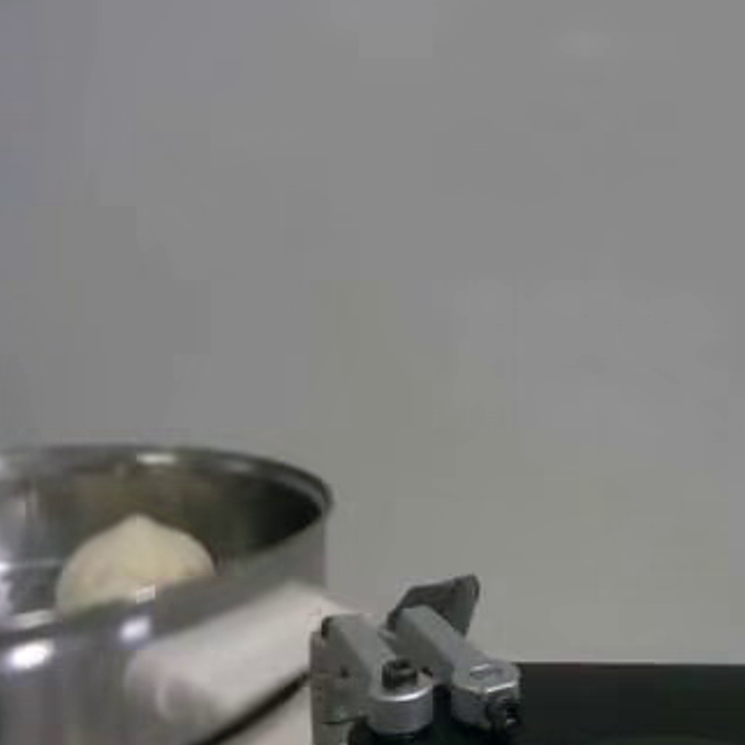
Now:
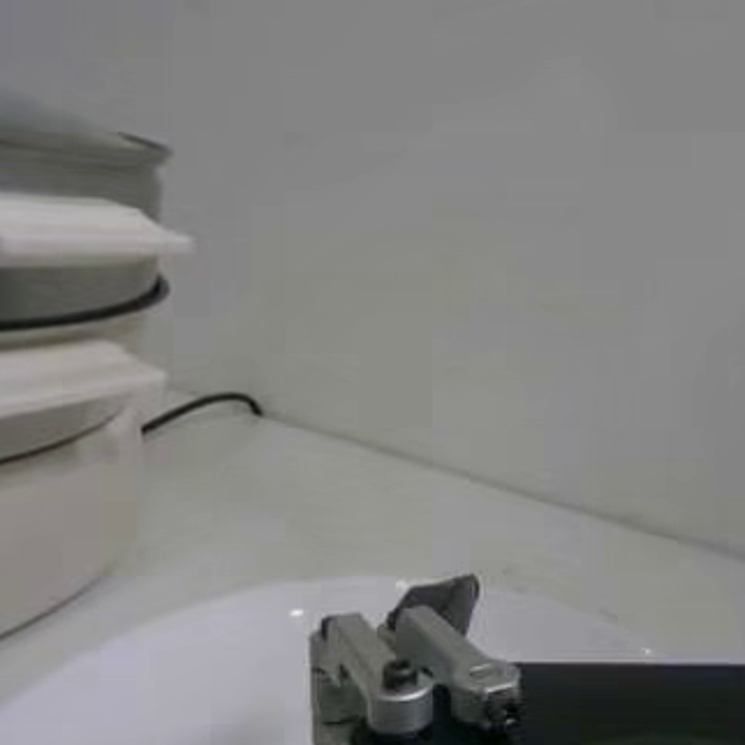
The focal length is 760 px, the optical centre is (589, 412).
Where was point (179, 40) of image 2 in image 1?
[322, 347]
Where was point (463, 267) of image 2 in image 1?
[604, 532]
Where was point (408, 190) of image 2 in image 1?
[542, 463]
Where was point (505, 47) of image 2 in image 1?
[623, 323]
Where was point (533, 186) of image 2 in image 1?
[665, 449]
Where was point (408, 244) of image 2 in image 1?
[546, 513]
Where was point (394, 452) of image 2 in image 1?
hidden
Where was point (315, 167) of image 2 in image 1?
[452, 448]
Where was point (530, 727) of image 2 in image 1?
on the gripper
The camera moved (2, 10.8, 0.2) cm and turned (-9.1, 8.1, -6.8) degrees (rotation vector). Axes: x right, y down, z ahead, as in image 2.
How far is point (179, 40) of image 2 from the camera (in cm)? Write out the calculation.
In image 1: (322, 347)
Lens distortion: small
Without the rotation = (322, 347) rotated by (9.1, -8.1, 6.8) degrees = (202, 173)
Disparity in y = 173 - 40 = 133 px
Pixels from centre = 173 - 412 = -239 px
Depth = (focal length · move down - pixels from centre · move ahead) / disparity = (760 · 10.8 - (-239) · 0.2) / 133 = (8208 - (-47.8)) / 133 = 8255.8 / 133 = 62.1 cm
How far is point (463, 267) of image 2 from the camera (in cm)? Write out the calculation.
In image 1: (604, 532)
Lens distortion: small
Without the rotation = (604, 532) rotated by (9.1, -8.1, 6.8) degrees = (489, 405)
Disparity in y = 405 - 267 = 138 px
Pixels from centre = 405 - 412 = -7 px
Depth = (focal length · move down - pixels from centre · move ahead) / disparity = (760 · 10.8 - (-7) · 0.2) / 138 = (8208 - (-1.4)) / 138 = 8209.4 / 138 = 59.5 cm
